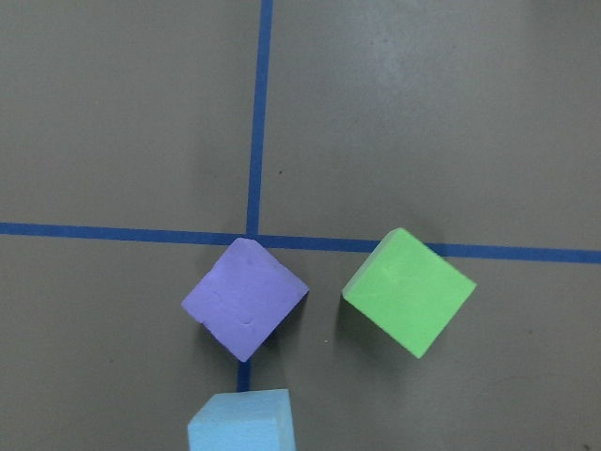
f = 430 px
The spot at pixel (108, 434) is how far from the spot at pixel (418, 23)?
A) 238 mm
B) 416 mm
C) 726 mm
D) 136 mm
B
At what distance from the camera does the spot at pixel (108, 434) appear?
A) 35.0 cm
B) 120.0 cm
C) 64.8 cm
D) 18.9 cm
A
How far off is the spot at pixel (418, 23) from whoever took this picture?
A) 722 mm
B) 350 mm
B
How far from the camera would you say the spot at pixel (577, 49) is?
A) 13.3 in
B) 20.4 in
A
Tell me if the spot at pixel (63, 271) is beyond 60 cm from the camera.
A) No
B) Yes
A
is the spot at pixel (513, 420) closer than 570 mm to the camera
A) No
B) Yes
B
